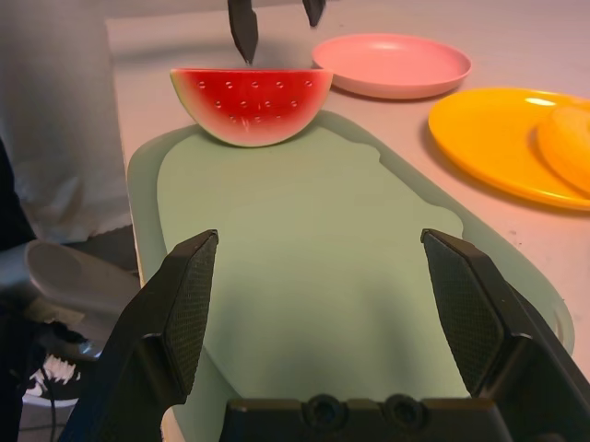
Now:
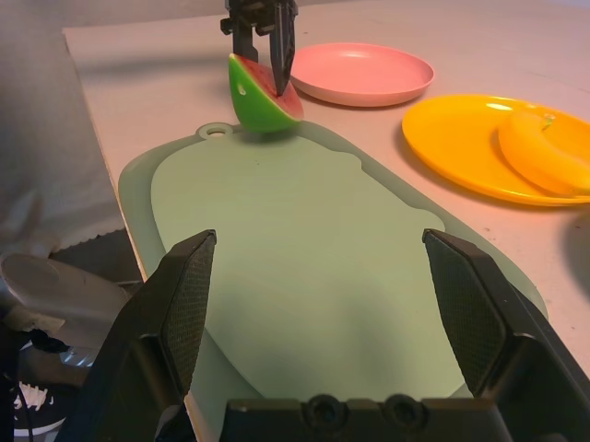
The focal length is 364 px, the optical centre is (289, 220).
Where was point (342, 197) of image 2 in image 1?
[356, 191]
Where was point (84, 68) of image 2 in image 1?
[118, 57]
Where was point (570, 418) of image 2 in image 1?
on the gripper
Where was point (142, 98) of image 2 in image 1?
[168, 87]
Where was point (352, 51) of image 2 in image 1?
[385, 42]
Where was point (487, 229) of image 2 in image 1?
[513, 233]
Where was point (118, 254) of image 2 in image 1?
hidden
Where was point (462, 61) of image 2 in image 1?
[505, 53]
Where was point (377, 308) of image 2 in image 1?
[378, 310]
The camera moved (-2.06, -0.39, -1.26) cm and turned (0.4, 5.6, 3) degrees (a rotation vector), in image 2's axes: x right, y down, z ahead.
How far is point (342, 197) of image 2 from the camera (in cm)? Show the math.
Same point in image 1: (356, 191)
Lens distortion: small
Without the rotation = (356, 191) rotated by (-0.4, -5.6, -3) degrees = (318, 191)
Shift in x = 318 − 342 = -24 px
Pixels from centre = 318 − 289 = 29 px
Depth = (focal length × move right − pixels from centre × move ahead) ÷ shift = (364 × (-2.06) − 29 × (-1.26)) ÷ (-24) = (-749.84 − (-36.54)) ÷ (-24) = -713.3 ÷ (-24) = 29.7 cm
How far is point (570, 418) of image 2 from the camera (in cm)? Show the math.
Same point in image 1: it moves with the camera, so can't triangulate
Depth by eye ≈ 6.7 cm
